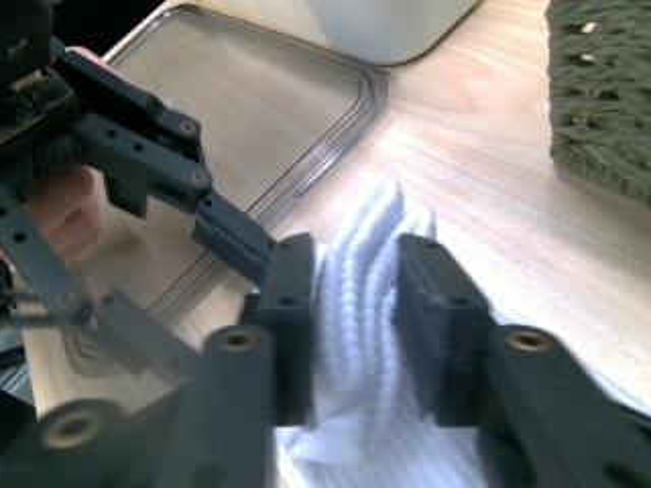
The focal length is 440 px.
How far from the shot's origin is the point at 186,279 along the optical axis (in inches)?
8.01

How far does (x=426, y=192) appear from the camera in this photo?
0.178 meters

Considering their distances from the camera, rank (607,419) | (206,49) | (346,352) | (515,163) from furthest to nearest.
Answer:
(206,49), (515,163), (346,352), (607,419)

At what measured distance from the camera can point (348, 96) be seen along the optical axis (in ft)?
0.741

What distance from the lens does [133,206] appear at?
7.28 inches

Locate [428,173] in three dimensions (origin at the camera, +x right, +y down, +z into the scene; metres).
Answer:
(0.042, -0.029, 0.182)

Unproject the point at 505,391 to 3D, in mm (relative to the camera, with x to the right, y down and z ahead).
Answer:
(25, 21, 62)

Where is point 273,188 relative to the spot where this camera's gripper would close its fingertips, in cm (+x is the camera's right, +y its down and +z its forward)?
(-3.1, -3.3, 9.6)

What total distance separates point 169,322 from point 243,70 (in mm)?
174

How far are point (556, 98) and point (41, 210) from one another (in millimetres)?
181

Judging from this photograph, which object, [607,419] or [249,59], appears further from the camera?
[249,59]

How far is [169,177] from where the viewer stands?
0.155m

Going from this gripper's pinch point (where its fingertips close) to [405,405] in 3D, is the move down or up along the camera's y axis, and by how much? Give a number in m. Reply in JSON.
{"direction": "down", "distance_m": 0.027}

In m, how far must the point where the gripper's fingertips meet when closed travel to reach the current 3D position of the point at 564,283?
0.072

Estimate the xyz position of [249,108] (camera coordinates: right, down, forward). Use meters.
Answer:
(-0.045, -0.080, 0.260)

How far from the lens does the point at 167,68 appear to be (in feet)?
1.112

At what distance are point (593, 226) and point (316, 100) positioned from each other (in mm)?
148

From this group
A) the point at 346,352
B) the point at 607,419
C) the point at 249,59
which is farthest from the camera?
the point at 249,59

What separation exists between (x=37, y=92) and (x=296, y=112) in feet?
0.412

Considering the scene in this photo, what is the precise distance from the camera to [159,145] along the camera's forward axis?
0.165 meters

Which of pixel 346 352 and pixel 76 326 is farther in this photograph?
pixel 76 326

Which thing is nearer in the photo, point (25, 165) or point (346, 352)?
point (346, 352)

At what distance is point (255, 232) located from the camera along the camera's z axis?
0.514 feet

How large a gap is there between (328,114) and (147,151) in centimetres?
10.1

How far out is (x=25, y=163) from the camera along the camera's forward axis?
5.58 inches

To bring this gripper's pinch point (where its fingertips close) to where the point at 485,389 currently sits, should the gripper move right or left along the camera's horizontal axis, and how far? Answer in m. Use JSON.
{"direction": "right", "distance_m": 0.019}

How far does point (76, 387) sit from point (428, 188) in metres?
0.182
